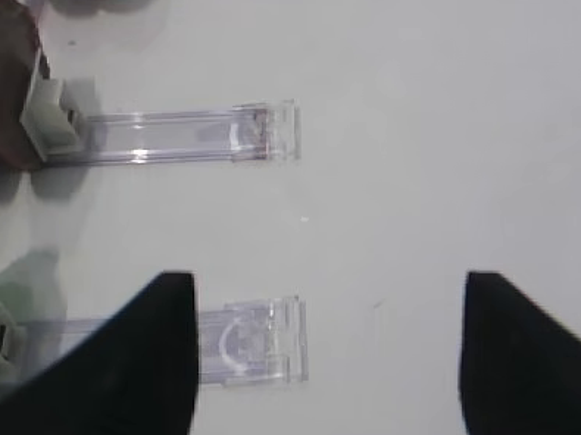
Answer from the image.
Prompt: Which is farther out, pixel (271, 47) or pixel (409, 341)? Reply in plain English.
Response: It would be pixel (271, 47).

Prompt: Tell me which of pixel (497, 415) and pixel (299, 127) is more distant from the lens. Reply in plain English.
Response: My answer is pixel (299, 127).

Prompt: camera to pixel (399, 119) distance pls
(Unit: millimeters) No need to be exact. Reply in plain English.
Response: It's about 396 mm away.

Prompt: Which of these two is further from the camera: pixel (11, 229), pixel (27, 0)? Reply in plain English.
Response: Pixel (27, 0), I'd say.

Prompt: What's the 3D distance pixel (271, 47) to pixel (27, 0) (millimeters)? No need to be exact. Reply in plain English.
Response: Roughly 156 mm in a straight line.

